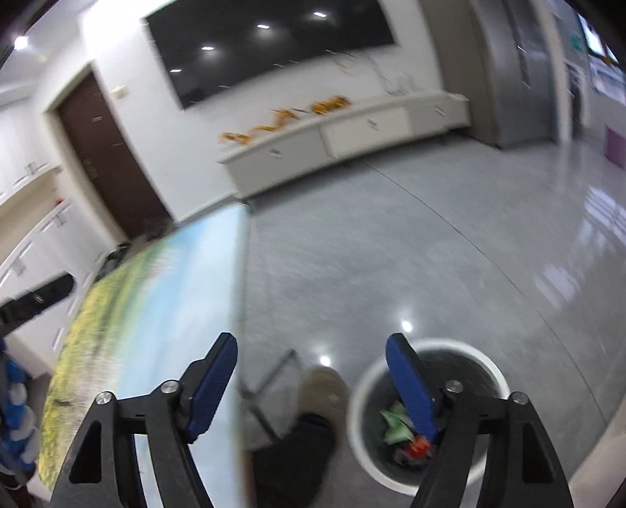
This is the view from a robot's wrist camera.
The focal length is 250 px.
how far the surface at x=495, y=338 from the white round trash bin near x=365, y=448
I need it in centimetres. Use a full sentence.
Measured point to point, the surface at x=495, y=338 and the white round trash bin near x=365, y=448 are 51.7 centimetres apart.
Which would the camera see as farther away: the white round trash bin near x=365, y=448 or the surface at x=113, y=256? Use a full sentence.
Given the white round trash bin near x=365, y=448 and the surface at x=113, y=256, the farther one from the lens is the surface at x=113, y=256.
Distance from camera: which is greater, the surface at x=314, y=255 or the surface at x=109, y=350? Use a full sentence.
As for the surface at x=314, y=255 and the surface at x=109, y=350, the farther away is the surface at x=314, y=255.
Please tell me the depth of the surface at x=131, y=179 as seen from the camera. I need it in centimetres. Use a full sentence.
Along the camera's viewing axis, the surface at x=131, y=179 is 194.4 centimetres out.
i need the depth for the surface at x=195, y=168
I need it in centimetres. Use a full sentence.
The surface at x=195, y=168 is at a depth of 158.0 centimetres.
Give the depth of the surface at x=240, y=229 relative to the camera. I need it in centimetres. Use a full sentence.
The surface at x=240, y=229 sits 40.5 centimetres from the camera.
Estimate depth: the surface at x=495, y=338. I need it in centimetres. Use a full sentence.
The surface at x=495, y=338 lies at roughly 53.2 centimetres from the camera.
How distant is the surface at x=240, y=229 from the surface at x=113, y=256, in centimetres? Use a full sentence.
Between the surface at x=113, y=256 and the surface at x=240, y=229, the distance is 247.9 centimetres.
